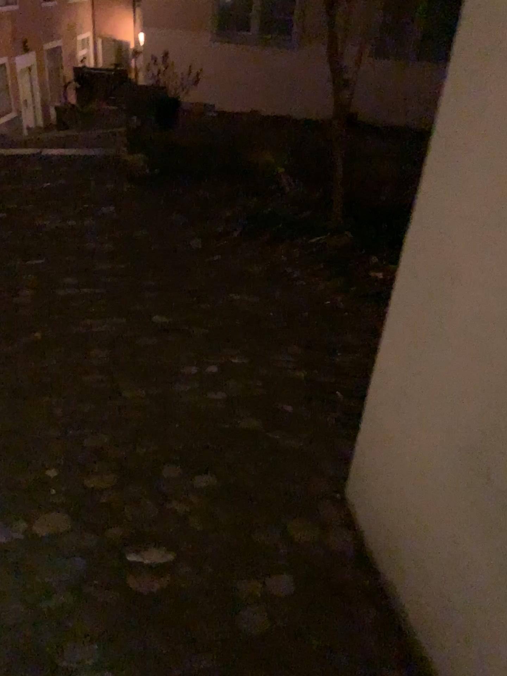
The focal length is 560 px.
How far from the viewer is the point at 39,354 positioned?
2379mm

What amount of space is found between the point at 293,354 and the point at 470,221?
63.3 inches

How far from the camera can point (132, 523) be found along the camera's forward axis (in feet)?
5.26

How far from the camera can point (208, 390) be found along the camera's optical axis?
224cm

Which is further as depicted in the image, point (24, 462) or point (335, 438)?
point (335, 438)

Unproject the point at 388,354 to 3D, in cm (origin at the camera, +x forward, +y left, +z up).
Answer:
(140, -34, -6)

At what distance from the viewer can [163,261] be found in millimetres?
3502

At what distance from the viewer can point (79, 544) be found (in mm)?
1512

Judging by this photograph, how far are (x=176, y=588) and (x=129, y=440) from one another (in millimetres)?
617

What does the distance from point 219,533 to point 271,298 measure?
1739 millimetres

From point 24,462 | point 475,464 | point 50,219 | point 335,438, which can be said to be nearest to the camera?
point 475,464

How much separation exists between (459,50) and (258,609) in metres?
1.31

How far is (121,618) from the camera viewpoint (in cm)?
134

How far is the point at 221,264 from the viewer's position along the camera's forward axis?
3.55 meters

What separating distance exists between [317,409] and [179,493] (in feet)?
2.30

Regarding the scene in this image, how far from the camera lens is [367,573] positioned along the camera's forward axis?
1.51m

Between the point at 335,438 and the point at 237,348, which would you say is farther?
the point at 237,348

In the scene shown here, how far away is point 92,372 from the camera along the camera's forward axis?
2.28 m

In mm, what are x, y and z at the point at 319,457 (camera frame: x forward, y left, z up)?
(1945, -232, -436)

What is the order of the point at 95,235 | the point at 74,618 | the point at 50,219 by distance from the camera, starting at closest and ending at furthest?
the point at 74,618 < the point at 95,235 < the point at 50,219

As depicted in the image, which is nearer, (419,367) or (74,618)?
(419,367)

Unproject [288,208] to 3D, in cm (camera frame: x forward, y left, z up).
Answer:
(449, -28, 98)

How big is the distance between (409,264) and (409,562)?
0.69 meters
